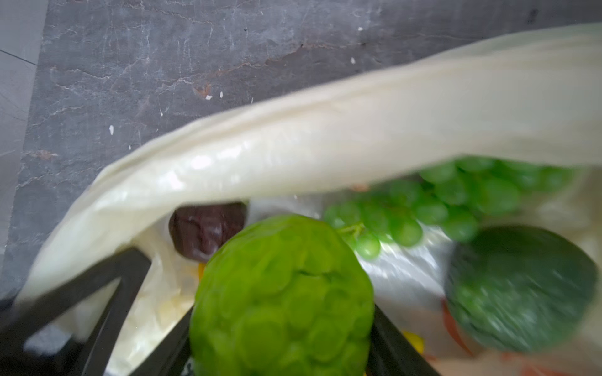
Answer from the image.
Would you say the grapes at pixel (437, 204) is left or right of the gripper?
right
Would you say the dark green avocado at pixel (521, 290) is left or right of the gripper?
right
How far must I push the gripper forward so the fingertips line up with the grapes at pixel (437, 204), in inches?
2 in
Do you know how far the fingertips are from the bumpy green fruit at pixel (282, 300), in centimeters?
4 cm
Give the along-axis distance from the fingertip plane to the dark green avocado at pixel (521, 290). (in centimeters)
1 cm
